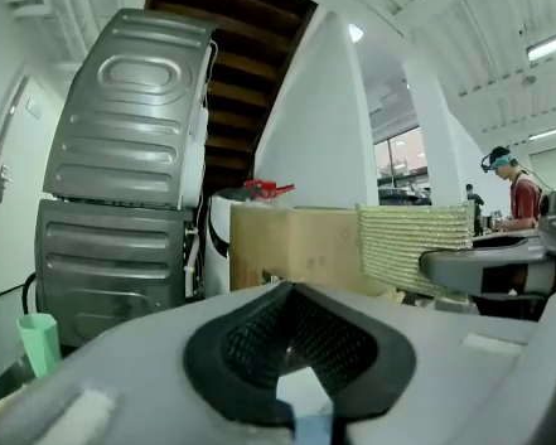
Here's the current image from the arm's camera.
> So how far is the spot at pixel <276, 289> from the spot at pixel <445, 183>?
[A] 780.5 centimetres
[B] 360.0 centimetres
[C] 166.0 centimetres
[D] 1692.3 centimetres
C
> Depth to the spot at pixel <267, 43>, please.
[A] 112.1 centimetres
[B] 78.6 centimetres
A
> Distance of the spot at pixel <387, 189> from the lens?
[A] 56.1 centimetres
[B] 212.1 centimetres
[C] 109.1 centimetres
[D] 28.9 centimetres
C
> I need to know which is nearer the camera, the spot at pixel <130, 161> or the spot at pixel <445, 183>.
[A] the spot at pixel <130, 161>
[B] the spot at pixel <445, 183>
A
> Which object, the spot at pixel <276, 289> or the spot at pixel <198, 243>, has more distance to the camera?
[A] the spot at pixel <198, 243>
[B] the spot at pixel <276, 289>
A
